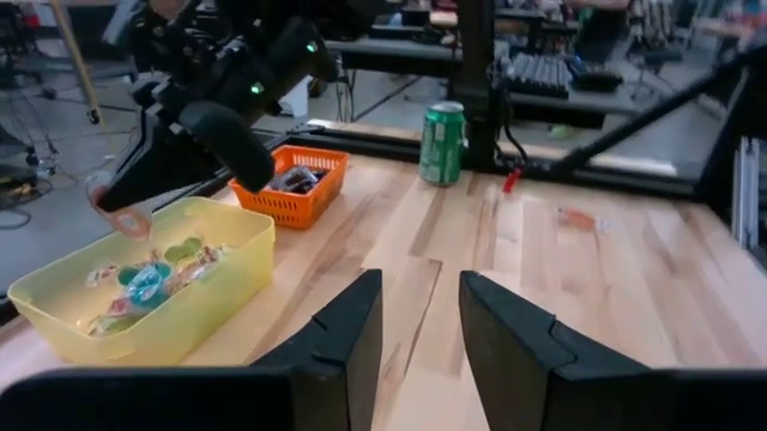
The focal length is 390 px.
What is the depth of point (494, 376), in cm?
8.0
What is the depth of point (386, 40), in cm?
113.7
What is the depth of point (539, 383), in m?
0.062
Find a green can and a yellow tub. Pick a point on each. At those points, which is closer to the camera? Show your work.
Green can: at (440, 138), depth ≈ 58.5 cm
Yellow tub: at (54, 299), depth ≈ 32.6 cm
Compare the depths: 32.6 < 58.5
Closer: yellow tub
